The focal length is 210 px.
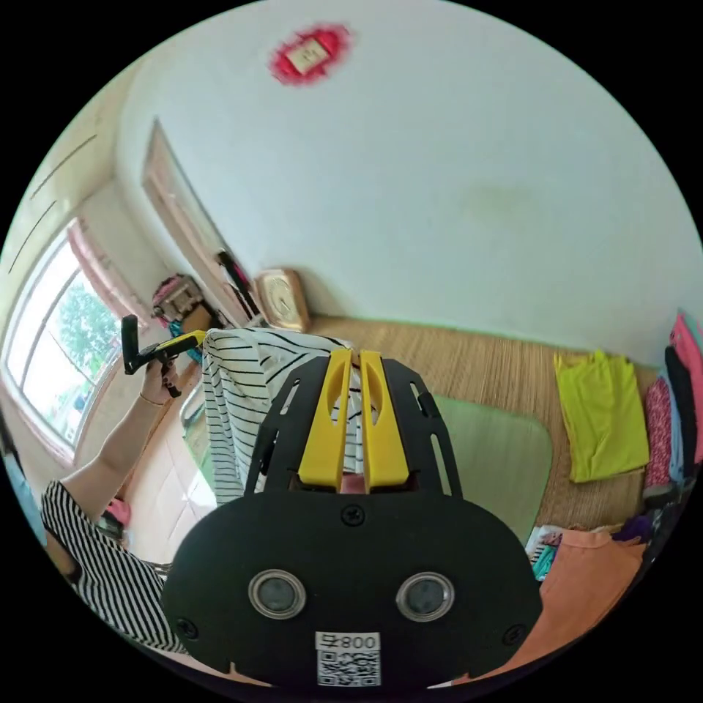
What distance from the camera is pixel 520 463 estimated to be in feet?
1.25

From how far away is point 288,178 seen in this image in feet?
1.83

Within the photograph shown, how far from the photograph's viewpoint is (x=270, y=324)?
1.24m

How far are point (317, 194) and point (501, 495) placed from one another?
105.1cm

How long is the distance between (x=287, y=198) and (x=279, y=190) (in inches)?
2.03

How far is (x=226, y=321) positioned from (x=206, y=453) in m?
1.97

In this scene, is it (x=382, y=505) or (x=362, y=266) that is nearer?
(x=382, y=505)

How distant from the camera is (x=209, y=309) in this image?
7.360ft

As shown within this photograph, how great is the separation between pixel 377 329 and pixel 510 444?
671mm

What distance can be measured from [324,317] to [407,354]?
0.55 m

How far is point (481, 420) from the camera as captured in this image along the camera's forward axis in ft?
1.65

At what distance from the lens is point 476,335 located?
2.265ft

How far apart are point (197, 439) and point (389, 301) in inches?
46.32

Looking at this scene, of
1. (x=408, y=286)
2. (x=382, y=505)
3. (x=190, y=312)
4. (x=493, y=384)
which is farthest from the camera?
(x=190, y=312)

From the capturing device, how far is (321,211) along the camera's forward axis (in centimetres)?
62.8

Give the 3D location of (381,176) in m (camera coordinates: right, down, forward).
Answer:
(0.091, -0.512, 0.448)

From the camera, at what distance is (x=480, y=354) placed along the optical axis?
63.6 centimetres

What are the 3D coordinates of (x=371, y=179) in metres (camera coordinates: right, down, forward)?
(0.064, -0.517, 0.468)

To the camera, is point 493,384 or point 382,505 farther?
point 493,384

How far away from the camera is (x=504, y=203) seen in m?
0.34

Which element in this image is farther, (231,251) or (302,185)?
(231,251)

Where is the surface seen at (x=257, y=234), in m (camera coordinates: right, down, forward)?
(-0.465, -0.614, 0.867)

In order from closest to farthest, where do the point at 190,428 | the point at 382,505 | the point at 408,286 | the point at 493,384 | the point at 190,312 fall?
the point at 382,505, the point at 493,384, the point at 408,286, the point at 190,428, the point at 190,312
